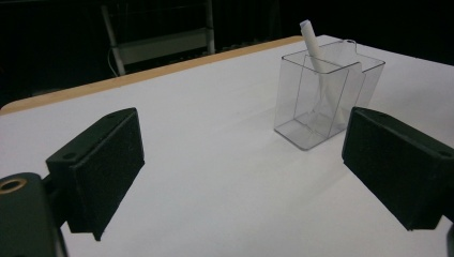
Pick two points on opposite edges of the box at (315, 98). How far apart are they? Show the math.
Actual size ≈ 16.4 cm
Opposite edges: (293, 144), (345, 40)
Size in pixels = sqrt((345 - 293)^2 + (144 - 40)^2) = 116 px
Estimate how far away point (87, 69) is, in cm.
175.1
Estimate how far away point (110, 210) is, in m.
0.075
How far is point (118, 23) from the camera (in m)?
1.735
